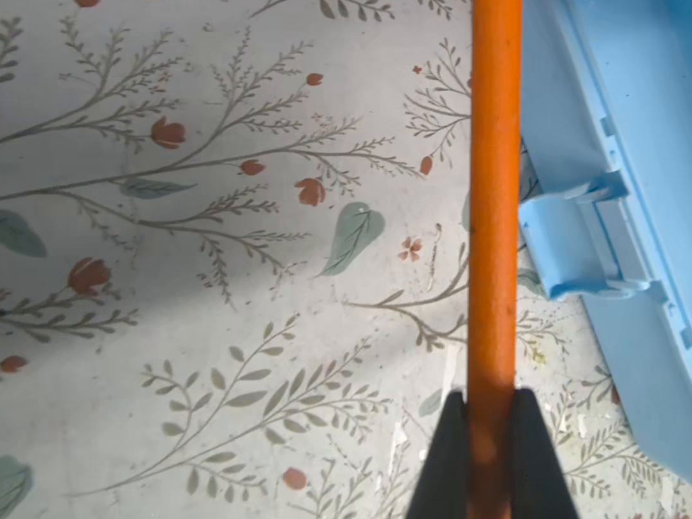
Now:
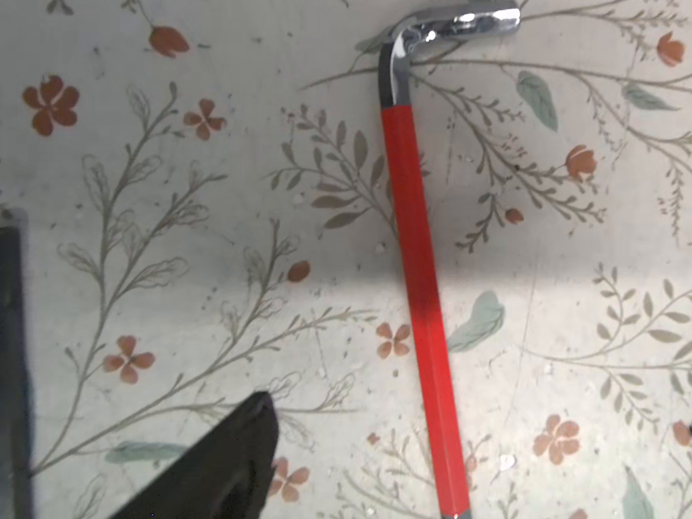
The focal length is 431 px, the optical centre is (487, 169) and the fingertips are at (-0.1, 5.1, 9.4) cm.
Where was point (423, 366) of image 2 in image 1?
out of view
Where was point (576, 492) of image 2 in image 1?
out of view
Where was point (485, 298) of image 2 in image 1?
out of view
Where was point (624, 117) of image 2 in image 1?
[132, 213]
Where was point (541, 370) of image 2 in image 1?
[104, 504]
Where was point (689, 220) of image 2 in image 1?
[240, 282]
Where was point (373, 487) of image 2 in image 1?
out of view
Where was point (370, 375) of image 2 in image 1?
out of view
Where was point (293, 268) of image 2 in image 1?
out of view
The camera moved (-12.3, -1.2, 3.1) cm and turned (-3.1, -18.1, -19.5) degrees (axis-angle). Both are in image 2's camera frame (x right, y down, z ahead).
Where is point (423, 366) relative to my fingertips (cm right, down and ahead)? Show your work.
In image 1: out of view, so can't triangulate
Depth ≈ 14.1 cm
Right of the camera ≈ -2.1 cm
Down from the camera ≈ 6.0 cm
From the fingertips = (right, down, depth) − fingertips = (-2.1, 6.0, 14.1) − (-0.1, 5.1, 9.4) = (-2.0, 0.9, 4.7) cm
Is that point where the fingertips would close? no
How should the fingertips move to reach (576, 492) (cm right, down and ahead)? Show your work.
In image 1: out of view, so can't triangulate
Depth ≈ 15.6 cm
Right of the camera ≈ 3.2 cm
Down from the camera ≈ 10.9 cm
From the fingertips = (right, down, depth) − fingertips = (3.2, 10.9, 15.6) − (-0.1, 5.1, 9.4) = (3.3, 5.8, 6.2) cm
Is that point where the fingertips would close? no
